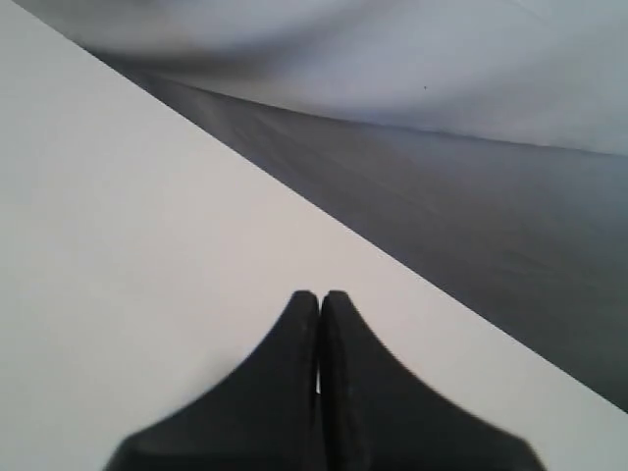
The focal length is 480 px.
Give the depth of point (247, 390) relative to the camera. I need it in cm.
roughly 7.2 cm
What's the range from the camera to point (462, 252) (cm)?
roughly 88.6 cm
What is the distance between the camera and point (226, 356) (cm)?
roughly 45.5 cm
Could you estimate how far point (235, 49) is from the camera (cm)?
roughly 82.2 cm
